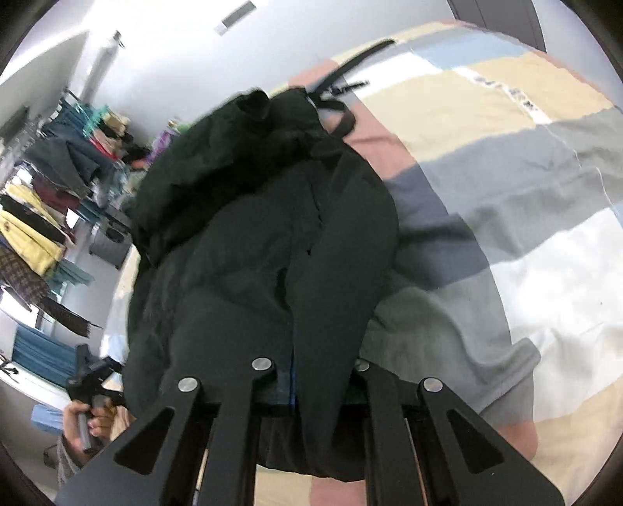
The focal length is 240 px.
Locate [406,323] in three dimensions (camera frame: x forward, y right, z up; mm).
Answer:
(163, 72, -49)

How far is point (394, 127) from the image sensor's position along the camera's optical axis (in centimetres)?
28.0

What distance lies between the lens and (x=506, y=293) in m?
0.12

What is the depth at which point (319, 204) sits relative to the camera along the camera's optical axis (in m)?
0.23

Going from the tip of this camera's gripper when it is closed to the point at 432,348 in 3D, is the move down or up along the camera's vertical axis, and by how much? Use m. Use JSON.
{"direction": "down", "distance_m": 0.027}

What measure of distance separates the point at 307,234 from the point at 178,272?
226 mm

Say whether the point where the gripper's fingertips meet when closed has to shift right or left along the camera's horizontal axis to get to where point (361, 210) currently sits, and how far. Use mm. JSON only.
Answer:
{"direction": "right", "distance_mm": 34}

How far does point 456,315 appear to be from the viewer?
0.14 meters

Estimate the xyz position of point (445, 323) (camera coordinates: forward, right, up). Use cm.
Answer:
(14.5, 9.6, -4.6)

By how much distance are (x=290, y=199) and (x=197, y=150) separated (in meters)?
0.17

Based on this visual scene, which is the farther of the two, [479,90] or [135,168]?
[135,168]

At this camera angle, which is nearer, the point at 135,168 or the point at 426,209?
the point at 426,209

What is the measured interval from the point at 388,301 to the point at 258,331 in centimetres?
10.2

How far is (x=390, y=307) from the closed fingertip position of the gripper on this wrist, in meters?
0.08

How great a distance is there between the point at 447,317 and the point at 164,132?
2.33 meters

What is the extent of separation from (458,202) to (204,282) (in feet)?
0.87

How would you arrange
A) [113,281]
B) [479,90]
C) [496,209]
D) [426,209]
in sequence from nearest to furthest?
[496,209] → [426,209] → [479,90] → [113,281]

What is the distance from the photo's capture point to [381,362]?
0.16 m

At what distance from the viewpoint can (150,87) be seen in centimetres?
130.3

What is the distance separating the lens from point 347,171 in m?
0.20

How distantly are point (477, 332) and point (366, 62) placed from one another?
0.65 metres

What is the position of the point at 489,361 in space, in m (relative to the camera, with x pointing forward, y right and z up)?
(0.111, 0.116, -0.067)

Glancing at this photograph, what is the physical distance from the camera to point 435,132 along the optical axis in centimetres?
23.4

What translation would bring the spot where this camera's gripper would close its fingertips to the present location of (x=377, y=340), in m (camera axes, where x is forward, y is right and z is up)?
(0.040, 0.051, -0.026)

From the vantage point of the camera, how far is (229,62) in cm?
126.3

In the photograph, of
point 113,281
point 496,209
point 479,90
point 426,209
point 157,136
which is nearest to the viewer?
point 496,209

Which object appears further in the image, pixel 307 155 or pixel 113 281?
pixel 113 281
